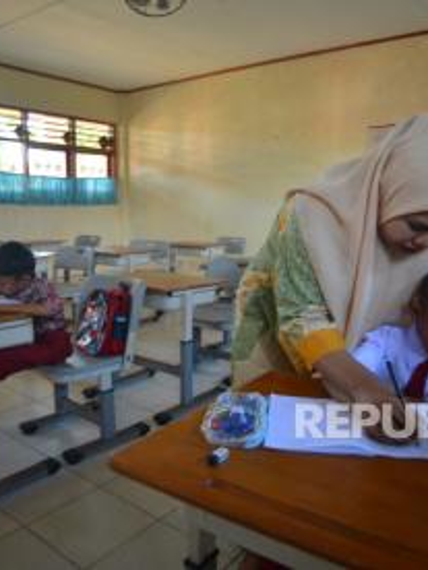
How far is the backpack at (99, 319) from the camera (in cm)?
215.8
